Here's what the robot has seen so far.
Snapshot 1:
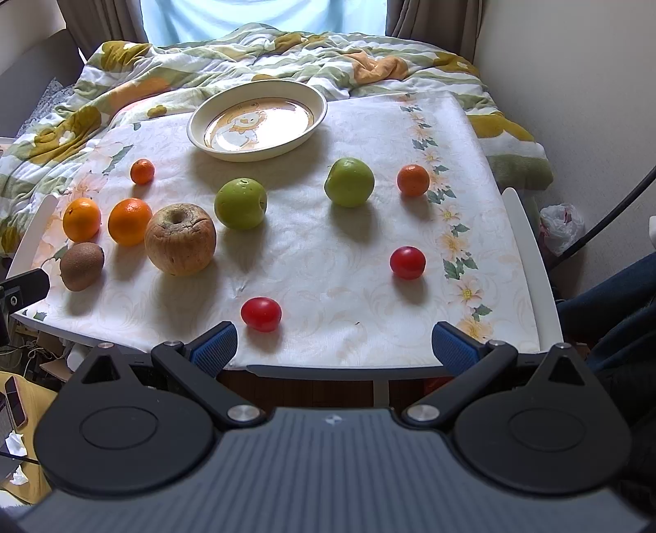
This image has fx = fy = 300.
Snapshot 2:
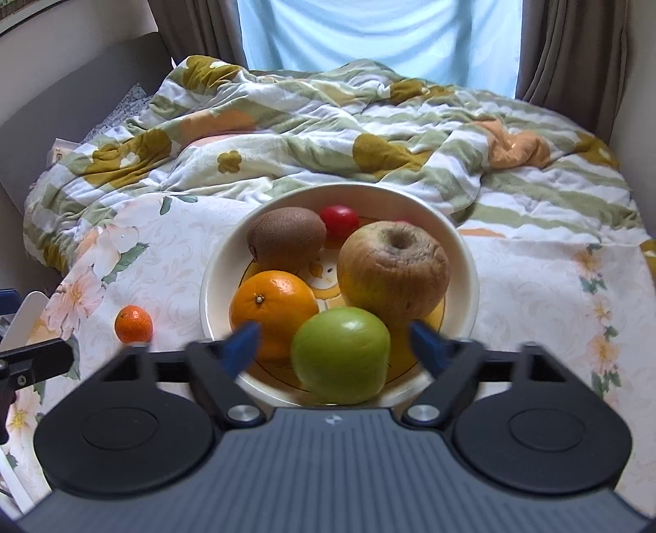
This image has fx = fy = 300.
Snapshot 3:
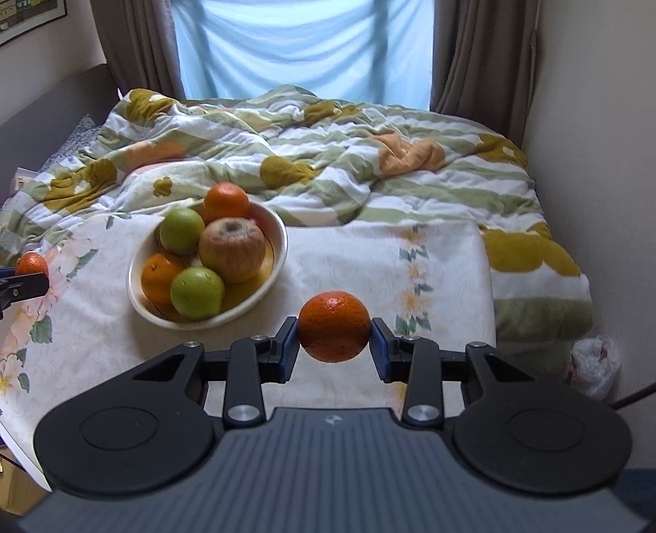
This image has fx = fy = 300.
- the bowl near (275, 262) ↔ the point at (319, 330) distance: 8.3 inches
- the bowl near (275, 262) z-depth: 12.9 inches
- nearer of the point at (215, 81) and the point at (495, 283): the point at (495, 283)
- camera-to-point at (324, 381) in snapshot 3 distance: 10.0 inches
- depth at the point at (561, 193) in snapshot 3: 30.5 inches
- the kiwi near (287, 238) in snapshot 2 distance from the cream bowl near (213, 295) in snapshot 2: 2.8 inches
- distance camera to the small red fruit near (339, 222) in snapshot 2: 9.9 inches
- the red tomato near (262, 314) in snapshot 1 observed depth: 9.5 inches
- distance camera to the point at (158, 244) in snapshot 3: 13.6 inches
